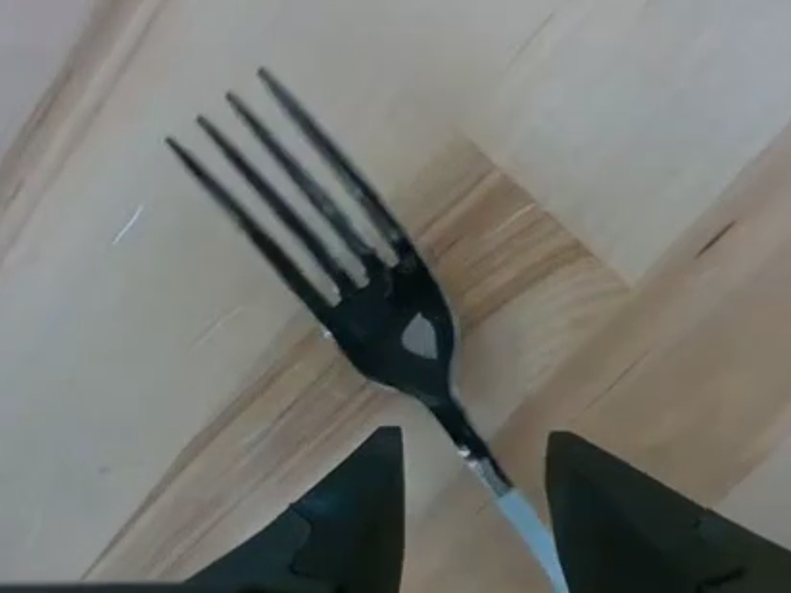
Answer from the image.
Left or right of the claw is the fork at <373, 319>?

left

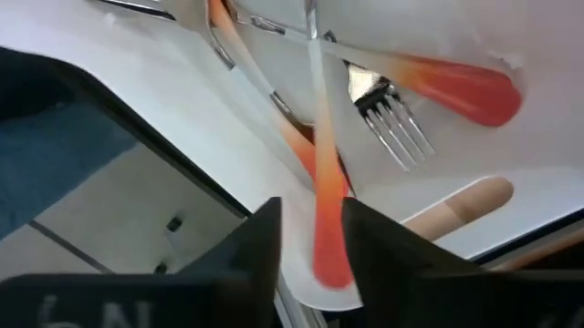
Left or right of the claw is the red-handled fork at <429, 92>?

right

